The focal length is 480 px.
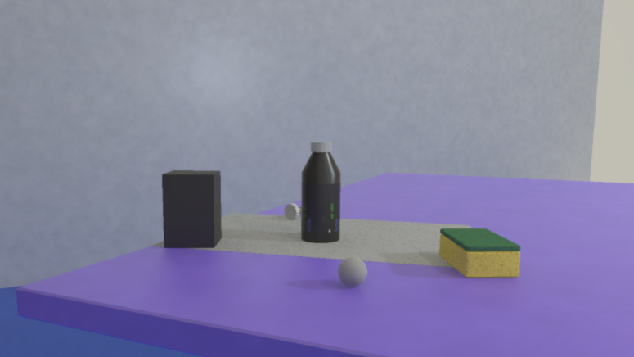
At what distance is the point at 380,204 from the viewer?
100.5 centimetres

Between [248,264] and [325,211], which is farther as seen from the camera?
[325,211]

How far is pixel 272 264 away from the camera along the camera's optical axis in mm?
551

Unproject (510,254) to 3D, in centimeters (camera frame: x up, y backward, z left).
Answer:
(-8.0, -49.9, -20.3)

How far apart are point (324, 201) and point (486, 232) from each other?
21.1 cm

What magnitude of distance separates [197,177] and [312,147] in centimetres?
15.8

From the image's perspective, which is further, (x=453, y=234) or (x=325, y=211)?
(x=325, y=211)

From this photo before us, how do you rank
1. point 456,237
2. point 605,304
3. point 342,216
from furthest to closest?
point 342,216 → point 456,237 → point 605,304

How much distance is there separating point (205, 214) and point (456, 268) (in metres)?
0.315

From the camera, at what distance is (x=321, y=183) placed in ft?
2.113

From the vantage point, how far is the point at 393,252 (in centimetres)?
60.5

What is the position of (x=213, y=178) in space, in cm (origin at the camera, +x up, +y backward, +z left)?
(-0.1, -61.2, 13.2)

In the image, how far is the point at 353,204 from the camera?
3.286ft

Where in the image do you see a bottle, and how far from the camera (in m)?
(321, 196), 0.645 m

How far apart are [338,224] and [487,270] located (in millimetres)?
226

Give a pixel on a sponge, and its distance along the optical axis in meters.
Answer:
[479,253], 0.497 meters

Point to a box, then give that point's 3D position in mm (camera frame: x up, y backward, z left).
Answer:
(191, 209), at (-39, -615, 160)

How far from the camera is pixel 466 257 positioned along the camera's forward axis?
0.497 m

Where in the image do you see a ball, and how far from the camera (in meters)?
(352, 272), 0.459 meters

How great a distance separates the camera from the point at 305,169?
25.88 inches

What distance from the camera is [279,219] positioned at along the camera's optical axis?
2.715 ft
